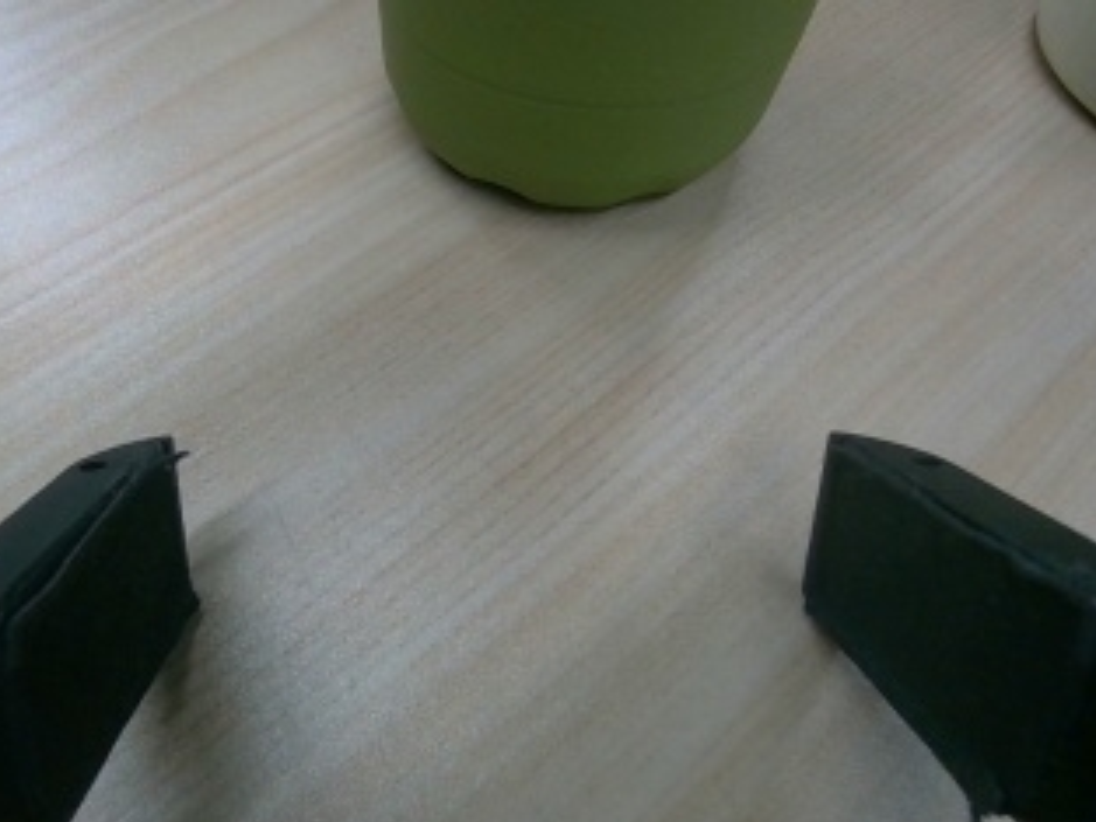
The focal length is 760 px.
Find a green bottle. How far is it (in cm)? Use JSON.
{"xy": [579, 99], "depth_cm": 11.1}
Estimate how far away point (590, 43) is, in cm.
10.3
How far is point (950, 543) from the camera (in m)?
0.068
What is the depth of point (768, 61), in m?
0.114
